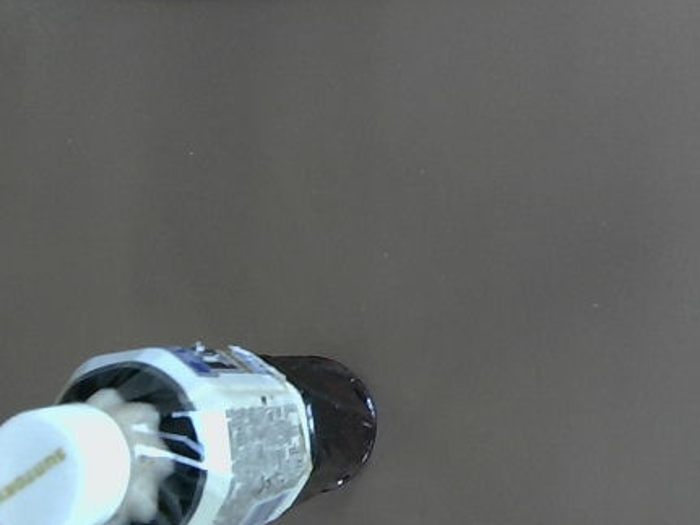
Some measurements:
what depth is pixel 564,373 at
34.3 centimeters
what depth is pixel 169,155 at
41.6 centimeters
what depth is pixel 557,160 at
35.8 centimeters
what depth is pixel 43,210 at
43.3 centimeters
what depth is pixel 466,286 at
36.1 centimeters
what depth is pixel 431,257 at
36.8 centimeters
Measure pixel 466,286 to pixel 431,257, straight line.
2.3 centimeters
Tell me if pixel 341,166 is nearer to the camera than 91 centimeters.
yes
